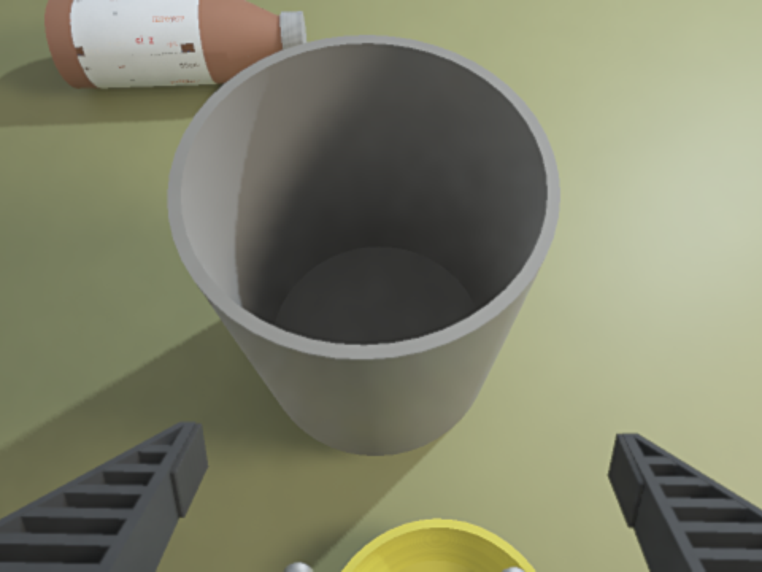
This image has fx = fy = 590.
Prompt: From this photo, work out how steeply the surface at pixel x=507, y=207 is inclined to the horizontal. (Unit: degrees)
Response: 90

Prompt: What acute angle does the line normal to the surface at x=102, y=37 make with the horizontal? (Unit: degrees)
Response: 47

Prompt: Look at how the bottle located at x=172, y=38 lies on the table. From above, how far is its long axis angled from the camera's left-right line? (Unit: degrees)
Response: 3

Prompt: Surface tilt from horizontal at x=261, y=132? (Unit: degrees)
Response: 90

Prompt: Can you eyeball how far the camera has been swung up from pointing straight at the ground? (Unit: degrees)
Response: 26

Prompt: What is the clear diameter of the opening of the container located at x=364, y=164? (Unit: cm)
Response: 11.6

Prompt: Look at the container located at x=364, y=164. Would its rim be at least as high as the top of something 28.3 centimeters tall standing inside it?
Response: No.

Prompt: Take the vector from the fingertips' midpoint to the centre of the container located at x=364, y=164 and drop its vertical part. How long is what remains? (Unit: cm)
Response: 8.9

